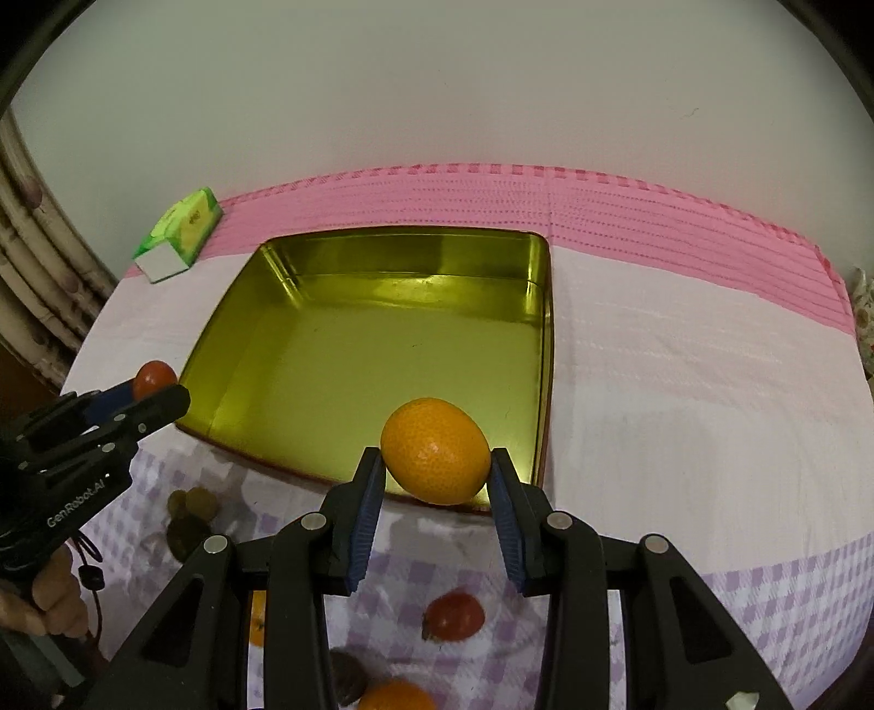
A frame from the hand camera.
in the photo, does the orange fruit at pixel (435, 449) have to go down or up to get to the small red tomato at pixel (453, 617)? down
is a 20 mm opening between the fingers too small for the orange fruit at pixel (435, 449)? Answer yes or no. yes
